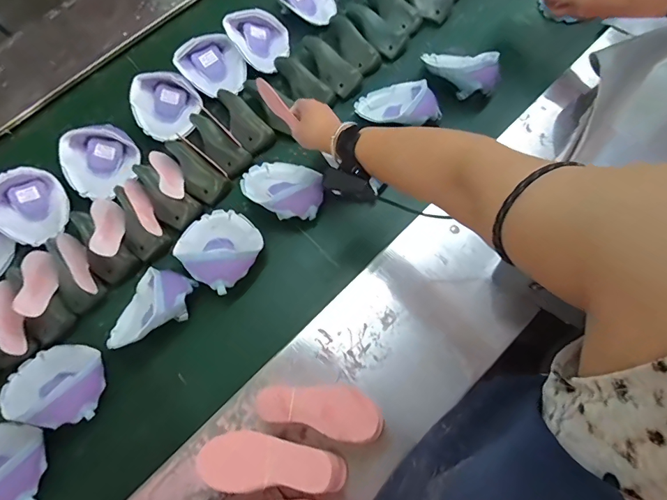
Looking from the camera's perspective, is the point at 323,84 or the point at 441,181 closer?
the point at 441,181

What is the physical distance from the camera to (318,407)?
0.528 m

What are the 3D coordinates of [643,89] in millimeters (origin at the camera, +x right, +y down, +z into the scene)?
(605, -314, 774)

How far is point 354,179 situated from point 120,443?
52.6cm

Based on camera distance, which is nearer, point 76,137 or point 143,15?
point 76,137

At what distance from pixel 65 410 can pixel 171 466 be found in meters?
0.180

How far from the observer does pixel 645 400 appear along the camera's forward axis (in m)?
0.196

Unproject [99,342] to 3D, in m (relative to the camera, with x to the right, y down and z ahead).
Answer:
(-0.390, 0.154, 0.662)

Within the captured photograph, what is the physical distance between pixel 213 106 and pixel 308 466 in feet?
2.343

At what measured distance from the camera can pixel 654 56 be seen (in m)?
0.753

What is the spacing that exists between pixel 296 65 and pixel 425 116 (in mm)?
291

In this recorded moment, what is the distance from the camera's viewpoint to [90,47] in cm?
94.4

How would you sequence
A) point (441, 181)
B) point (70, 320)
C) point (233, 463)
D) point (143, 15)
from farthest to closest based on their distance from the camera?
point (143, 15), point (70, 320), point (233, 463), point (441, 181)

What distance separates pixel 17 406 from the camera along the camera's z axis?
584mm

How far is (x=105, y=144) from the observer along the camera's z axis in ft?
2.607

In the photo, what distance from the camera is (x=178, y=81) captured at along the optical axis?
32.29 inches

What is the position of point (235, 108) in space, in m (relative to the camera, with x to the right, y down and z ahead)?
(-0.196, -0.283, 0.796)

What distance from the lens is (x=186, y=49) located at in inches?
33.62

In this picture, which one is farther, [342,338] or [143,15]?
[143,15]

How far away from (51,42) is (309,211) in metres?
0.825

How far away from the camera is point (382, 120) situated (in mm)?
760

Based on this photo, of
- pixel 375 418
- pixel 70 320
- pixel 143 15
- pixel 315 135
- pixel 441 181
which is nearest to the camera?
pixel 441 181

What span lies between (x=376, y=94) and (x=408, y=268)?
0.368 m
